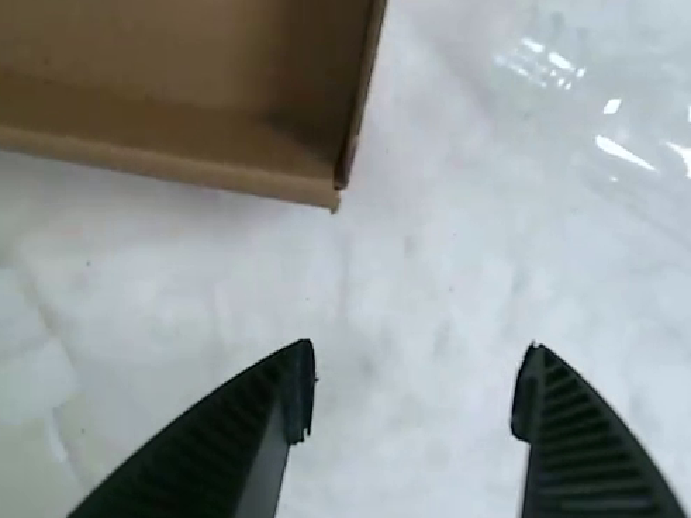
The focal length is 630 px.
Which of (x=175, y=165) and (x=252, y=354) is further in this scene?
(x=252, y=354)

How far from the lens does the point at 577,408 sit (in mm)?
108

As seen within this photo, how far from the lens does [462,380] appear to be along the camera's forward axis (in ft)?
0.57

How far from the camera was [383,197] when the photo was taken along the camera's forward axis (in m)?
0.16

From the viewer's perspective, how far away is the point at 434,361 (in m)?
0.17

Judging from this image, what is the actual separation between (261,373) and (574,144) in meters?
0.09

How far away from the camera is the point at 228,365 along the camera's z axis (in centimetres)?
17.6

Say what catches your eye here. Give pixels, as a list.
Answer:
- clear bottle (653,130)

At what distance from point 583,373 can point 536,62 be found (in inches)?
3.27

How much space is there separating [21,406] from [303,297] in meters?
0.09

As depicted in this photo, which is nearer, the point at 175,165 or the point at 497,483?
the point at 175,165

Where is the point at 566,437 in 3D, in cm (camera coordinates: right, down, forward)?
(3.5, 2.8, 10.1)

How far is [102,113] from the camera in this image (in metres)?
0.14

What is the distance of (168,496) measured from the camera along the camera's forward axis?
0.09m

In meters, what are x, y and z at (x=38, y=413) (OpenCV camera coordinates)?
(-0.088, 0.044, 0.183)

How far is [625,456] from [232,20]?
0.12 meters

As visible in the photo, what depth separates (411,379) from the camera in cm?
17.5
